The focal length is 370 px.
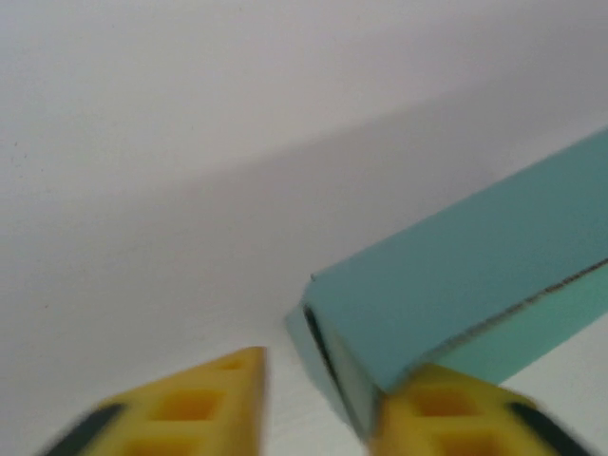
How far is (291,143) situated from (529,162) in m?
0.151

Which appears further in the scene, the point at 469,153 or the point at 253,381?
the point at 469,153

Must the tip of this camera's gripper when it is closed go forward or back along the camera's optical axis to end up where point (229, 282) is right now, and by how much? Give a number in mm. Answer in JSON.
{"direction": "forward", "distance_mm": 100}

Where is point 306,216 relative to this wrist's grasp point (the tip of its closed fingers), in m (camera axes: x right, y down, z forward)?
(0.001, -0.041, 0.114)

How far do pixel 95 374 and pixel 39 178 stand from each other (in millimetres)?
108

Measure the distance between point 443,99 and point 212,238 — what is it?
0.170 m

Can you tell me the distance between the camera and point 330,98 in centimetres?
23.0

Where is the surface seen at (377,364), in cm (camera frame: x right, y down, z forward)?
(1.5, 2.8, 7.5)

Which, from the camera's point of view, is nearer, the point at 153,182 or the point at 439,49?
the point at 153,182

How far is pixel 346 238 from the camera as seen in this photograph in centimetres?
20.6

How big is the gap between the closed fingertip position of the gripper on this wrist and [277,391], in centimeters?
10.0

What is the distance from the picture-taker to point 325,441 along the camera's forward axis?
177mm

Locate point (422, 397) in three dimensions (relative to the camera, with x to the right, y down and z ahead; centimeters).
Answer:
(2.3, 3.2, 7.0)

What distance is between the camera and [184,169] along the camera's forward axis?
0.680 ft

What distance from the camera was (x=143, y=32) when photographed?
0.229 meters

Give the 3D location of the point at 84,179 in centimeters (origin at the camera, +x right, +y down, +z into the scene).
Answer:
(-11.7, -2.6, 20.0)

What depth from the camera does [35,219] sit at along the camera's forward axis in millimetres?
191

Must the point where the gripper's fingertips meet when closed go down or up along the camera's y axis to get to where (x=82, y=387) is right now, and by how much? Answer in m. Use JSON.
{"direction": "down", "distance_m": 0.040}

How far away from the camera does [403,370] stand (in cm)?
7.3

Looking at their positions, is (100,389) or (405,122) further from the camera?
(405,122)

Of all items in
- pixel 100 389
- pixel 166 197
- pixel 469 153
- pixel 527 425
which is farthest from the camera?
pixel 469 153

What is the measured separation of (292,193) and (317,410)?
0.113m

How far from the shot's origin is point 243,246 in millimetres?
199

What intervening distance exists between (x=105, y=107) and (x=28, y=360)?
0.453 feet

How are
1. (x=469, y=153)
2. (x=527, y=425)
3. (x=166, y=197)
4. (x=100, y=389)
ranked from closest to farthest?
(x=527, y=425) < (x=100, y=389) < (x=166, y=197) < (x=469, y=153)

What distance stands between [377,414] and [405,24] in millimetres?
258

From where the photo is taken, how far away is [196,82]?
0.223 metres
